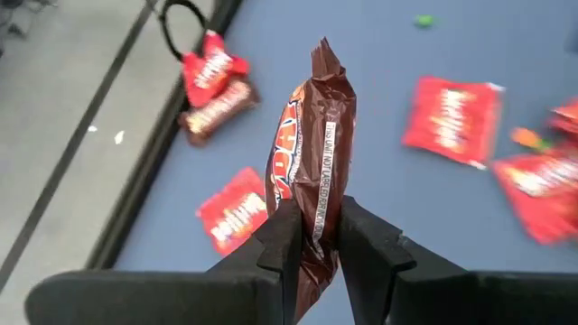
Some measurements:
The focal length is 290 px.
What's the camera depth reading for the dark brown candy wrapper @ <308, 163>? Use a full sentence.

The estimated depth of the dark brown candy wrapper @ <308, 163> from the camera is 9.7 cm.

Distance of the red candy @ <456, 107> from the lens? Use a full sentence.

The image puts the red candy @ <456, 107> at a depth of 28.4 cm.

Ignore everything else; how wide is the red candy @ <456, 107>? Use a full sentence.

The width across the red candy @ <456, 107> works out to 7.7 cm.

